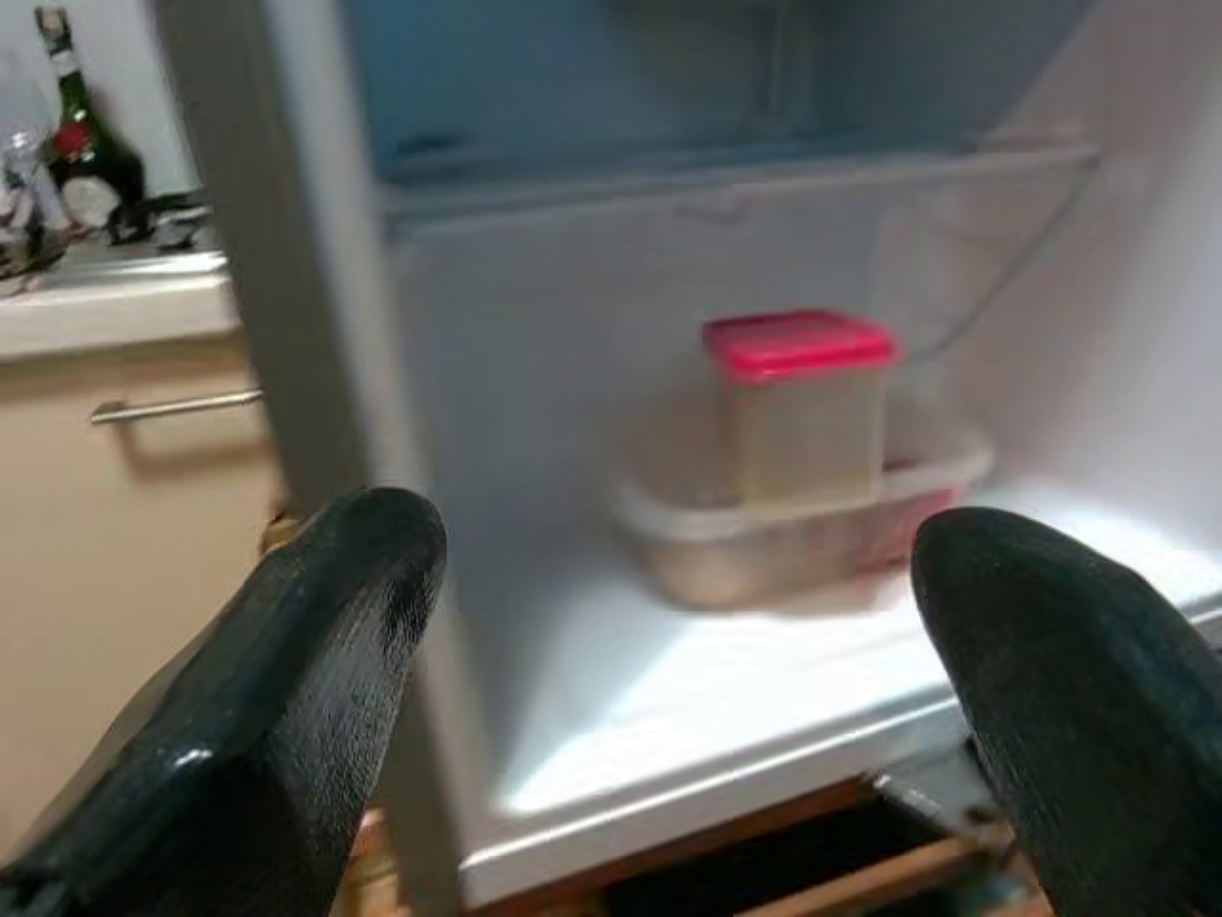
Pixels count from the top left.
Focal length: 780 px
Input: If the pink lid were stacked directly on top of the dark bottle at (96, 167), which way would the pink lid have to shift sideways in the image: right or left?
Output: Left
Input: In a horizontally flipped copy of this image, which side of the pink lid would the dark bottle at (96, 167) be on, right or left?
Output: Right
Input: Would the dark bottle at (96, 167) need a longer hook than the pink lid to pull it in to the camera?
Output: Yes
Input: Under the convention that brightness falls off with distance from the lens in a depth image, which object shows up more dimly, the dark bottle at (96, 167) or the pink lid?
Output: The dark bottle
